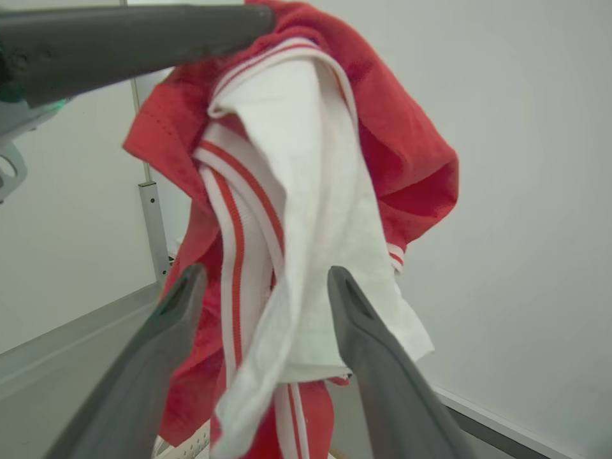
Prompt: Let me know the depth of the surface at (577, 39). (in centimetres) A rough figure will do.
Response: About 39 cm.

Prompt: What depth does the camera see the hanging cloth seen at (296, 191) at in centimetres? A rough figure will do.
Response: About 10 cm.

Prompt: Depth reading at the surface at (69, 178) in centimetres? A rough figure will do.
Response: About 62 cm.

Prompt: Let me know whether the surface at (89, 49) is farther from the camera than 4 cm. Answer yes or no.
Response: Yes.

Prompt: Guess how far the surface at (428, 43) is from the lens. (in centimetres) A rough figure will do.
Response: About 48 cm.

